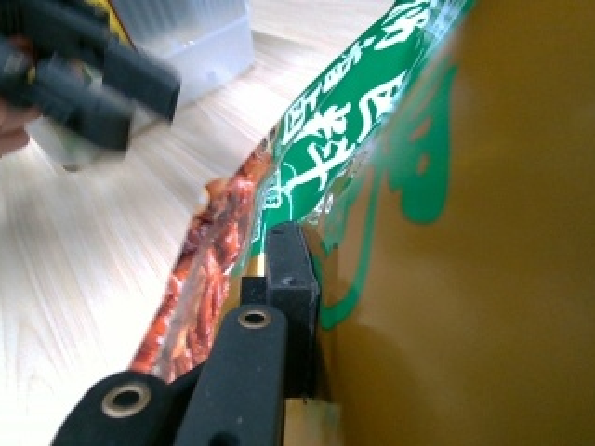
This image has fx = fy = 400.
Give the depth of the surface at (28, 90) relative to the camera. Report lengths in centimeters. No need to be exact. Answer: 15
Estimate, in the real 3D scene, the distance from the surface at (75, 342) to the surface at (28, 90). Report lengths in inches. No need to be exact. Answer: 5
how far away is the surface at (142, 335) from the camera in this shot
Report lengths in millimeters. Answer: 203
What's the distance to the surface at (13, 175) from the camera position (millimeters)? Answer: 340
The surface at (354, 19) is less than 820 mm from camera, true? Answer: Yes
